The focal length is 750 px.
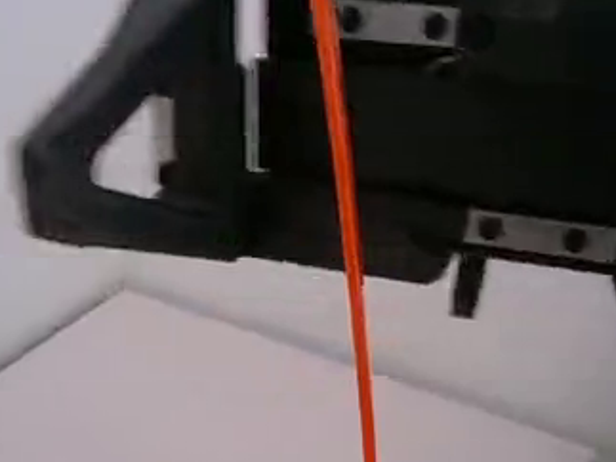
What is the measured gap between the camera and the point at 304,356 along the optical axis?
1003 millimetres

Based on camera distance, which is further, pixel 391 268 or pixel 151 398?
pixel 151 398

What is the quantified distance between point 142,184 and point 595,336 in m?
0.608

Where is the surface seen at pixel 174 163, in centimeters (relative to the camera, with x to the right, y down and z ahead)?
(-2.9, -1.5, 17.2)

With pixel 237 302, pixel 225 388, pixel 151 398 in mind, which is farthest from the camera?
pixel 237 302

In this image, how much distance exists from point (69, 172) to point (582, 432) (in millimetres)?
964

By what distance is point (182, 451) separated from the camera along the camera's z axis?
0.748 meters

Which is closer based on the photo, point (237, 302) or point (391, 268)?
point (391, 268)

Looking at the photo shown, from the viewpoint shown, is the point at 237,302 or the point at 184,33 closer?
the point at 184,33

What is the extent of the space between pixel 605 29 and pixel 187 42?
0.080m

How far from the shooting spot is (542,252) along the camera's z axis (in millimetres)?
168

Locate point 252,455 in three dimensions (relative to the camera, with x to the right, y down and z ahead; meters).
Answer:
(-0.058, 0.235, 0.766)

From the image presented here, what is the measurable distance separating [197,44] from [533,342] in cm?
86.3

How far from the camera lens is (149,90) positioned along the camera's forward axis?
13.6 cm

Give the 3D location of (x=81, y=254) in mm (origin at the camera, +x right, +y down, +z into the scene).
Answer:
(-278, 32, 948)

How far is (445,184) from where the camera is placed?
173 mm

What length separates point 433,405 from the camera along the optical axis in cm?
95.4

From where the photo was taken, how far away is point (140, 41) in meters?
0.135

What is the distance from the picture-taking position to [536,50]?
0.150 m

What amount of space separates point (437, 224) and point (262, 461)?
0.644 meters

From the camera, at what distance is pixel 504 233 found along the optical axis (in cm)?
17.0

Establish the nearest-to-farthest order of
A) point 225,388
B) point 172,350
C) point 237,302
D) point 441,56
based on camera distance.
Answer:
1. point 441,56
2. point 225,388
3. point 172,350
4. point 237,302

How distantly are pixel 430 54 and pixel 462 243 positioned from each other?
43 millimetres
